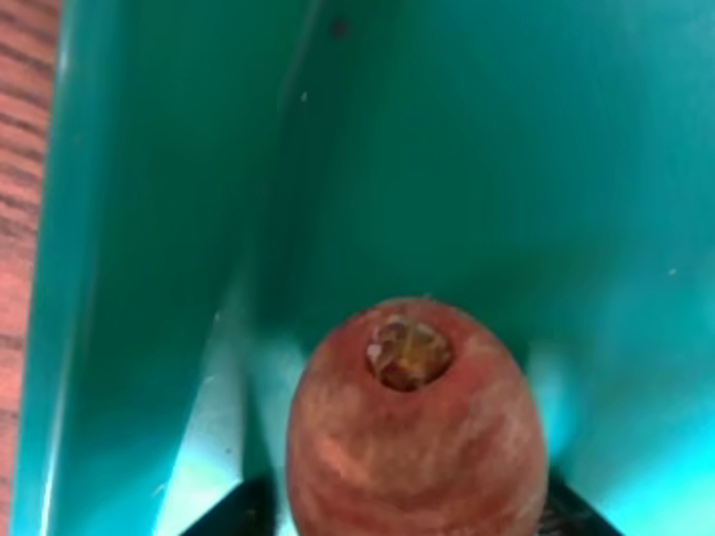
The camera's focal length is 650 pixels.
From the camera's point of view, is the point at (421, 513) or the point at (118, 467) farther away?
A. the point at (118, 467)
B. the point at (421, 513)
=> A
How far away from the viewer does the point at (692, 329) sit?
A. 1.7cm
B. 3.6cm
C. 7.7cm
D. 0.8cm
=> C
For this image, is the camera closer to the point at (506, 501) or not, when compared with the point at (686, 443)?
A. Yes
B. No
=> A
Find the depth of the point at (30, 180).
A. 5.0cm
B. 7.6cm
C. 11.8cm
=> B
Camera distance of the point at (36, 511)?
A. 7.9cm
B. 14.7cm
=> A
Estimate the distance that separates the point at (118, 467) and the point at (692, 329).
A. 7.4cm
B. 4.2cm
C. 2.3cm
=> A
